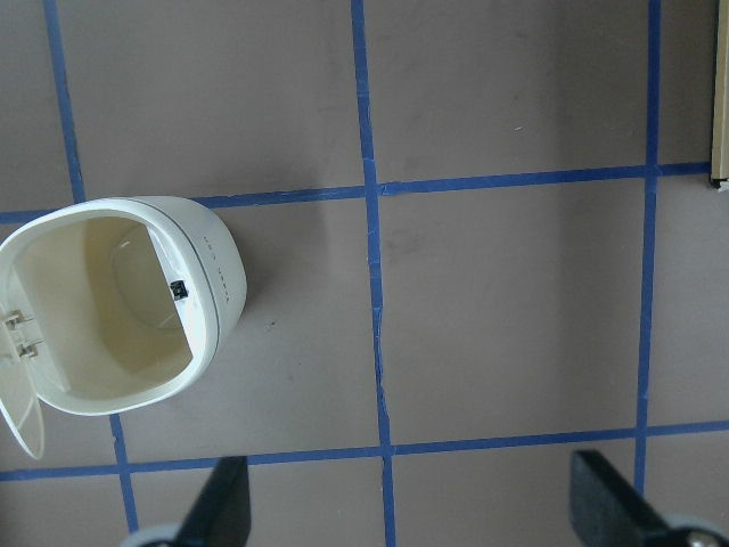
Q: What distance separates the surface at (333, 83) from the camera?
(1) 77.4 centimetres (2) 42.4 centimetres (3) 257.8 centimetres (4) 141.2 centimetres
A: 2
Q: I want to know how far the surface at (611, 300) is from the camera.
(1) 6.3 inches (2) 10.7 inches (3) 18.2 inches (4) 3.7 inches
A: 3
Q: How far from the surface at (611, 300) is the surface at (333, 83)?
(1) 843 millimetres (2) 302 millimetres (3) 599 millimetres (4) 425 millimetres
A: 2
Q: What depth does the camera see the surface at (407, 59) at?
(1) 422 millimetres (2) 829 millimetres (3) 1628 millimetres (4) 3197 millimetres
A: 1
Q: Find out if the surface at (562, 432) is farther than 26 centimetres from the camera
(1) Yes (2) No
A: 1
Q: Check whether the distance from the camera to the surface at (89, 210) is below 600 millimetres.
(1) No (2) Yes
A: 2
